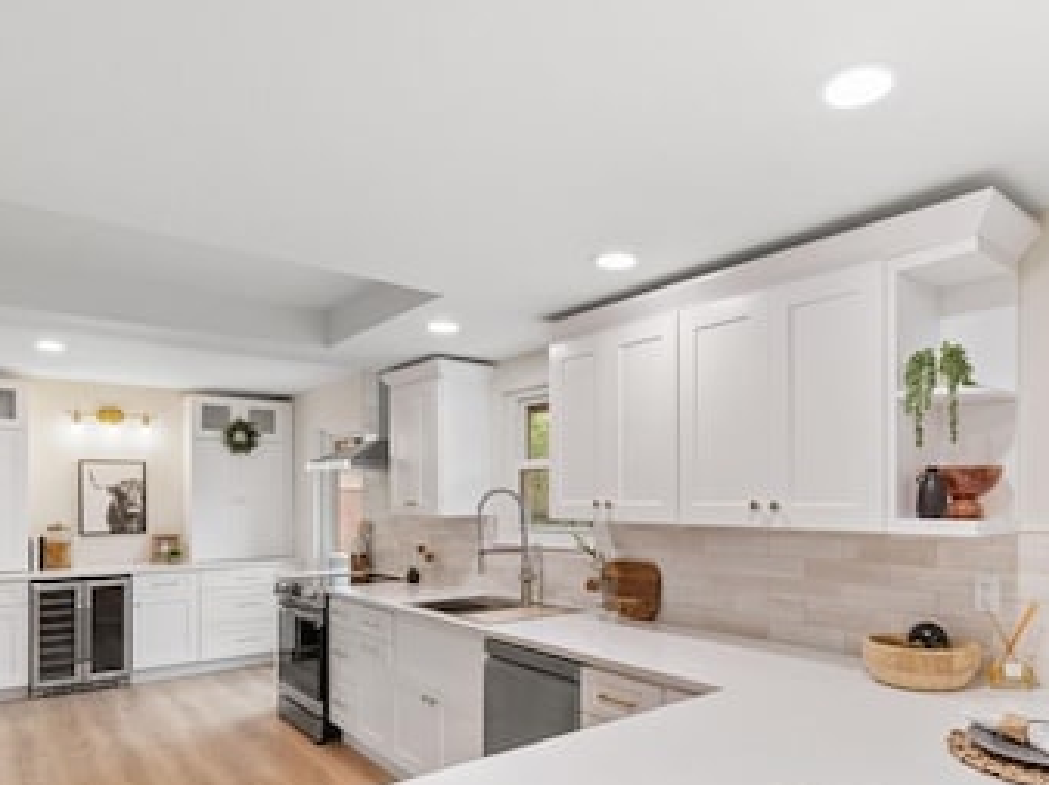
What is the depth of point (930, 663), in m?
2.107
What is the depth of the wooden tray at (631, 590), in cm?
332.8
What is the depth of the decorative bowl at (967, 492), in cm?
214.6
